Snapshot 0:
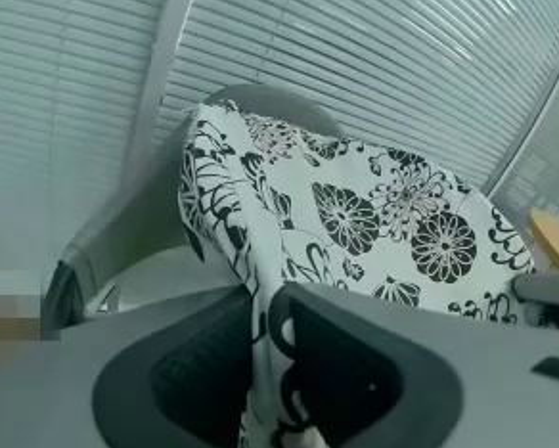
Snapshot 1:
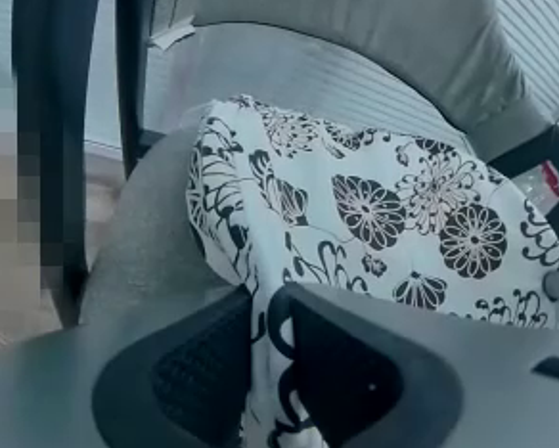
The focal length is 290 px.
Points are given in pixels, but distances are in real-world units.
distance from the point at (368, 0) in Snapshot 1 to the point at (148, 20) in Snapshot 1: 290 mm
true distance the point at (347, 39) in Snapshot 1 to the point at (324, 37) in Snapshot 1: 35 mm
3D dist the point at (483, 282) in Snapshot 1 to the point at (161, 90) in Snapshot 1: 616 mm
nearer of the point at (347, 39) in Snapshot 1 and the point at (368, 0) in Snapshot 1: the point at (368, 0) in Snapshot 1
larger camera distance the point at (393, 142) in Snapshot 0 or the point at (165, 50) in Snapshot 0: the point at (393, 142) in Snapshot 0
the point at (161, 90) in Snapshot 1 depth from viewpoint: 531 mm
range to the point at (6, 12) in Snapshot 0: 273 mm
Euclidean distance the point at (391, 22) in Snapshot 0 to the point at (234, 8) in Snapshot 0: 328 mm
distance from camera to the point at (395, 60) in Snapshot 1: 358 mm
